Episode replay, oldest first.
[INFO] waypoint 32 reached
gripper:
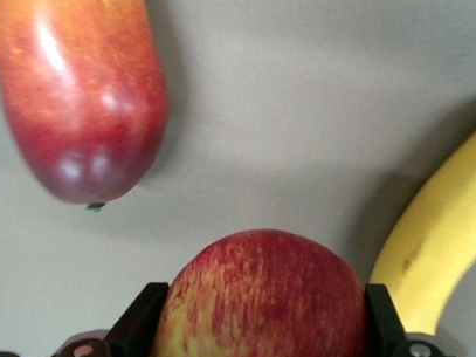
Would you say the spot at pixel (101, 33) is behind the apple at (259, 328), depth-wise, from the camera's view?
Yes.
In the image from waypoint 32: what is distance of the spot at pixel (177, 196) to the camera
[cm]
Around 25.8 centimeters.
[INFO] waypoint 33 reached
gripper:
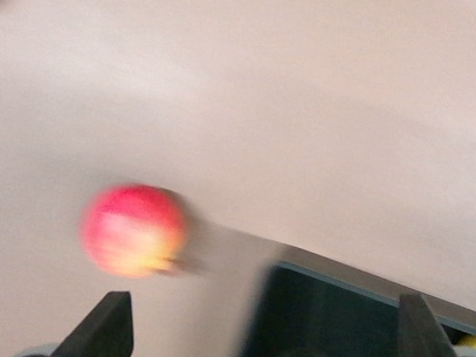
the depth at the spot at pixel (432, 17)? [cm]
Around 39.2 centimeters.
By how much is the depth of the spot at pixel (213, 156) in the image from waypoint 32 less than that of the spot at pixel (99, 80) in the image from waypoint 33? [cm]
20.4 centimeters.
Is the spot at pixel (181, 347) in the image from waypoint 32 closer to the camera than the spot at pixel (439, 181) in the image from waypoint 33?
Yes.
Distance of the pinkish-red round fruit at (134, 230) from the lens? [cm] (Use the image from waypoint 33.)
Around 38.0 centimeters.
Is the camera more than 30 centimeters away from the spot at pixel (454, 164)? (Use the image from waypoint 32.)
No.
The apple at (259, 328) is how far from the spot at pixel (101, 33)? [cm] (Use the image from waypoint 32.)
Around 12.2 centimeters.
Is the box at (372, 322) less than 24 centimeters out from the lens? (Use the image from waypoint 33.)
No.
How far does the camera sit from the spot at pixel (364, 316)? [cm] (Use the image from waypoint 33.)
Around 42.1 centimeters.
